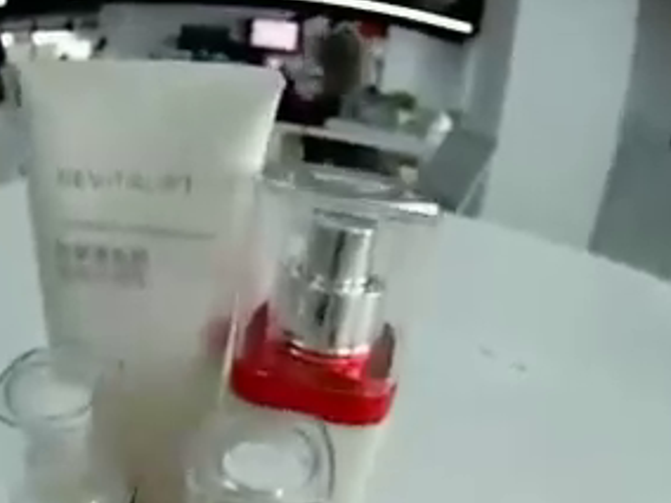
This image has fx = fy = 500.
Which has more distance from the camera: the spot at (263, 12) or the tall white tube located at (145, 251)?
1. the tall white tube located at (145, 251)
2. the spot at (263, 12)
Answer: 2. the spot at (263, 12)
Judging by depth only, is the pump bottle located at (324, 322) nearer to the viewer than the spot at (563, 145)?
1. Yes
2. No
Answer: 1. Yes
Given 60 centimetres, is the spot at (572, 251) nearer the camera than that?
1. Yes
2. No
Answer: 2. No
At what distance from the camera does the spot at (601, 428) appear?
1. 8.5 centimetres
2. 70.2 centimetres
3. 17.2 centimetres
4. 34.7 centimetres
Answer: 4. 34.7 centimetres
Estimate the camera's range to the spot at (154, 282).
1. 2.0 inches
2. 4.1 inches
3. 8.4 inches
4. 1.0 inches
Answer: 2. 4.1 inches
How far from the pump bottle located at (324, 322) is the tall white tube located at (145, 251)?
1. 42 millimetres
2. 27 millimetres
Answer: 1. 42 millimetres
